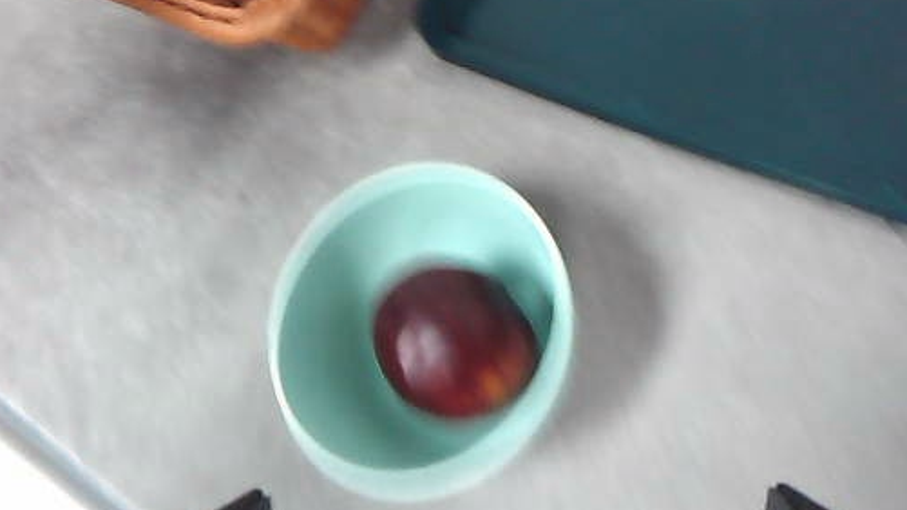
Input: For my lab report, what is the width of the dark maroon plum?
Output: Approximately 5.5 cm
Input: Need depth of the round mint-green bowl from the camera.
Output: Approximately 33.4 cm
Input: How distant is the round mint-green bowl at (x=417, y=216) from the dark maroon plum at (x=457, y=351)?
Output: Approximately 7.4 cm
